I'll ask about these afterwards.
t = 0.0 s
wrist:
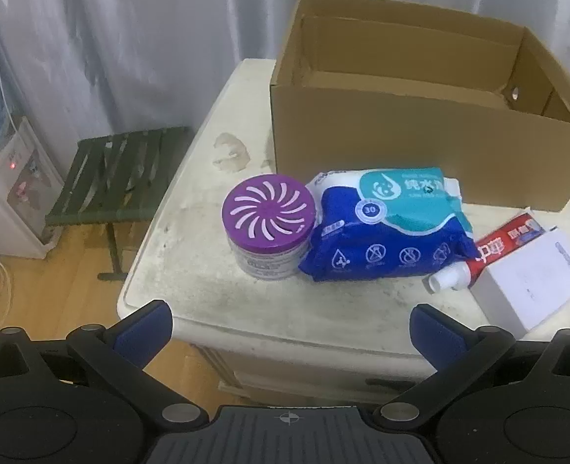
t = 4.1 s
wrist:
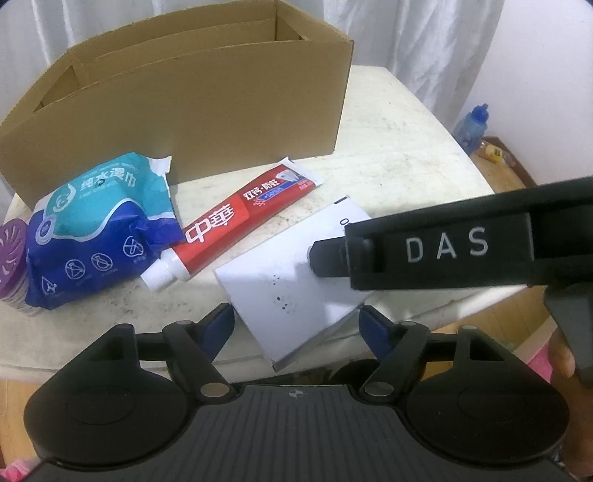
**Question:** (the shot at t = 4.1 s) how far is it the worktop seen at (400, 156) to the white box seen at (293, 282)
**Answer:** roughly 6.5 in

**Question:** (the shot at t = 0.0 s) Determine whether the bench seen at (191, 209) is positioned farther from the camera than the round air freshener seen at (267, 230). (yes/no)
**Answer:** yes

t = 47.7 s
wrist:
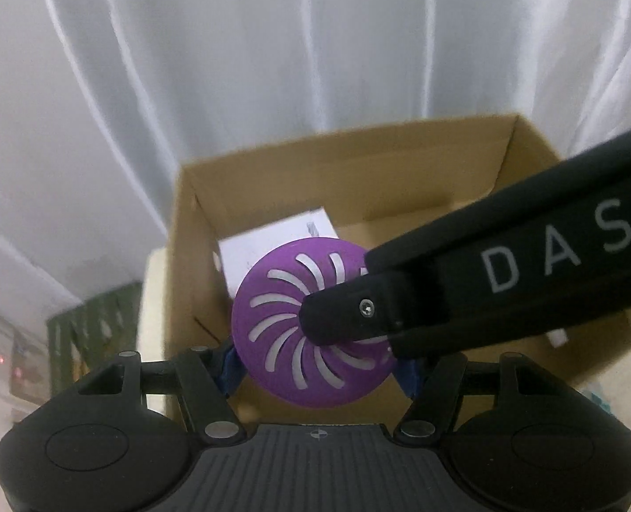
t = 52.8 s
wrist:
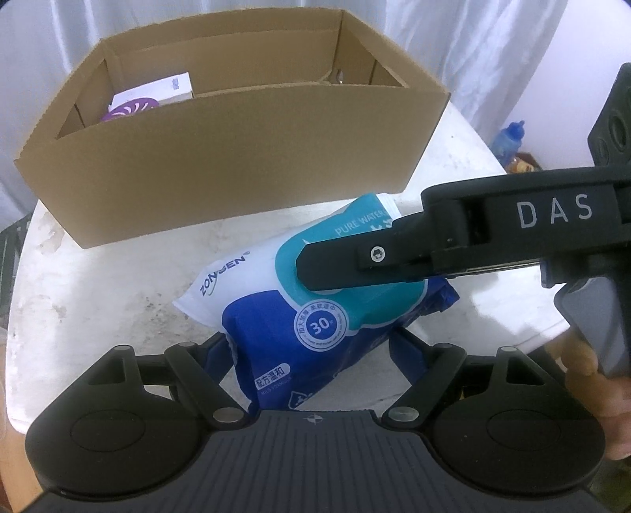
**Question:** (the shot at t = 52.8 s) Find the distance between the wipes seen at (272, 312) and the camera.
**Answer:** roughly 4.9 in

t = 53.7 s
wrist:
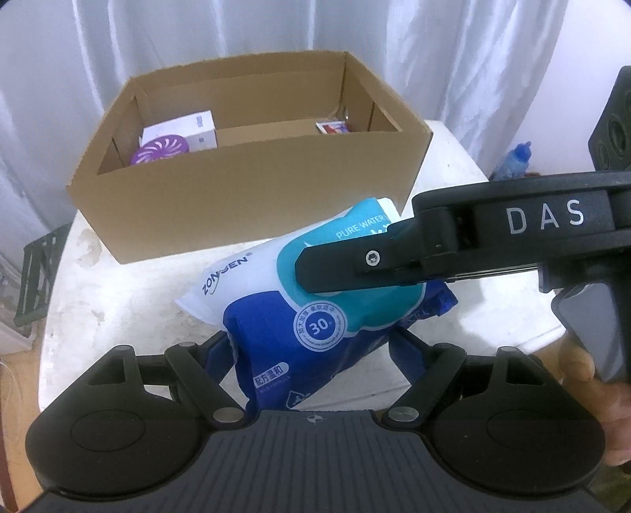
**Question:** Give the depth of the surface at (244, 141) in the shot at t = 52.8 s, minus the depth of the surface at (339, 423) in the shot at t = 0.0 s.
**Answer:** 4.9 in

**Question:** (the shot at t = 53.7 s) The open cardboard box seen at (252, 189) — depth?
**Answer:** roughly 9.9 in

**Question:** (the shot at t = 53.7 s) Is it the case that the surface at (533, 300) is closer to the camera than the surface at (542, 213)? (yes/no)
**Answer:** no

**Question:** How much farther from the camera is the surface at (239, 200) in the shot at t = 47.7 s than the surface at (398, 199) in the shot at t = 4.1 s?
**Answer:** 3.2 in

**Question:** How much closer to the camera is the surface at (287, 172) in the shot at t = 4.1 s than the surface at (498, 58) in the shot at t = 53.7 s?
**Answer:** 8.6 in

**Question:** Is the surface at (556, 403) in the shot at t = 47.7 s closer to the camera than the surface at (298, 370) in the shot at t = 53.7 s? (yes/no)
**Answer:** yes

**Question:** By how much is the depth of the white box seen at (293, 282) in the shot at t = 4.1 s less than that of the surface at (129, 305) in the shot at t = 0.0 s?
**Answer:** 5.0 in

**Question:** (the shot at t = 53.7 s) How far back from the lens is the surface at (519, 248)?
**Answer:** roughly 2.7 in

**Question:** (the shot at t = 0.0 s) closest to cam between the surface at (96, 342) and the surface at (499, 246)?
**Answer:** the surface at (96, 342)

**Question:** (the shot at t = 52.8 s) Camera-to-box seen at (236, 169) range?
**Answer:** roughly 8.0 in

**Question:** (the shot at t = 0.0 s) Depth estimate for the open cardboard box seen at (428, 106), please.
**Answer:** roughly 9.5 in

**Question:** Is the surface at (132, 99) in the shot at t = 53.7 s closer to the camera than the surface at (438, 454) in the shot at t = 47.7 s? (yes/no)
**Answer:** no

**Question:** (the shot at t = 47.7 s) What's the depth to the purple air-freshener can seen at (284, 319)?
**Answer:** roughly 4.7 in

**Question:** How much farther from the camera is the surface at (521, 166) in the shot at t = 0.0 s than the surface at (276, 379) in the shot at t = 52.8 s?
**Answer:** 5.2 in

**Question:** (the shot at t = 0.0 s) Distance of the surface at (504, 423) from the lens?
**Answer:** roughly 2.0 in

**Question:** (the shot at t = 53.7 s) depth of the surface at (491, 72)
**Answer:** roughly 17.7 in

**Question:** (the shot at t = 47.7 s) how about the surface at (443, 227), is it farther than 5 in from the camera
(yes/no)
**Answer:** no

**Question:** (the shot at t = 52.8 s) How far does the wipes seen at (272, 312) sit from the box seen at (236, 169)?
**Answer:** roughly 5.0 in

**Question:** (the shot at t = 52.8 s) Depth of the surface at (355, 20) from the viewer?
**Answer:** roughly 9.8 in

